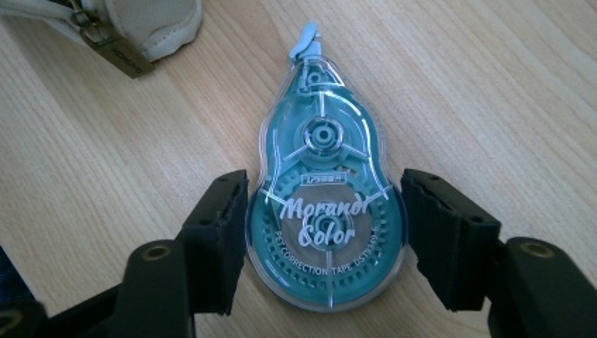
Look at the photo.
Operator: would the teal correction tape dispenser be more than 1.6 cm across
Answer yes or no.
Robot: yes
